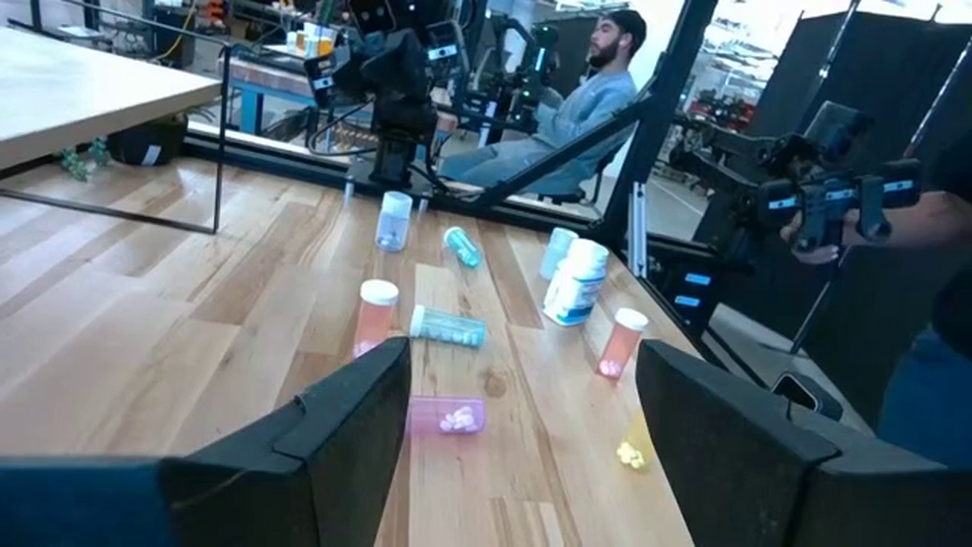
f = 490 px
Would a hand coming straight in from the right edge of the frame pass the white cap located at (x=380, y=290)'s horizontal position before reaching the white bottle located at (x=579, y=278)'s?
No.
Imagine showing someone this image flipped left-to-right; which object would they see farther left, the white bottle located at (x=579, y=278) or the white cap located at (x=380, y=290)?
The white bottle.
